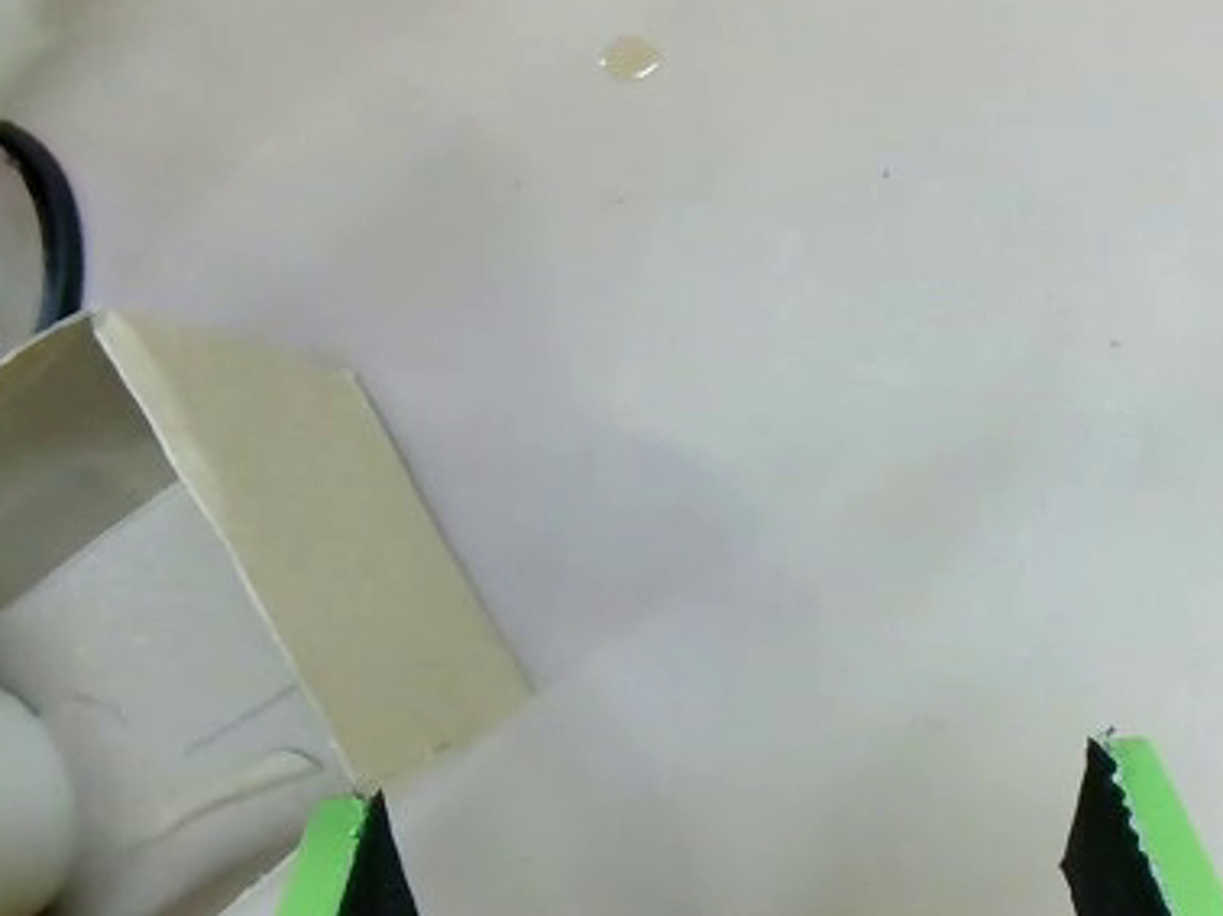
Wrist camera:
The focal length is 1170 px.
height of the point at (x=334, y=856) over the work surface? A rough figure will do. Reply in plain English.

It's 5 inches up.

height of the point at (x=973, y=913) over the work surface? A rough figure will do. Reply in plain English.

Its height is 0 inches.

